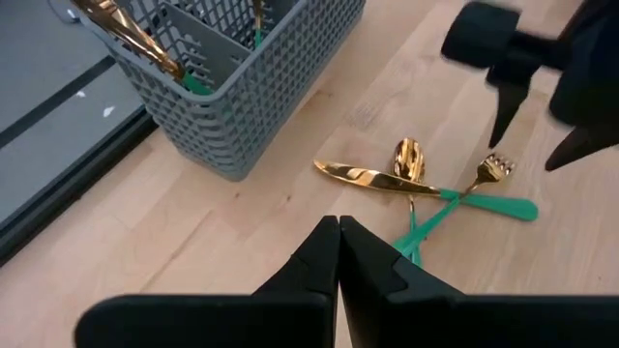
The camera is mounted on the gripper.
From the camera, how far is point (597, 148)? I need it in inches. Round it. Tell me briefly. Answer: I'd say 9 in.
What depth would a depth sensor at the camera report for point (26, 125)? I need it in inches. Round it. Tell me briefly. Answer: The depth is 51 in.
Less than 20 in from the camera: is that where point (14, 156) is? (yes/no) Answer: no
Please report the distance between the lens and point (218, 190). I need it in inches. Round it. Tell me briefly. Answer: Roughly 13 in.
What's the distance from my viewpoint to point (19, 241)? I need it in inches. Round it. Tell me briefly. Answer: Estimated at 11 in.
Point (152, 241): more than 6 in from the lens or not? (yes/no) Answer: yes
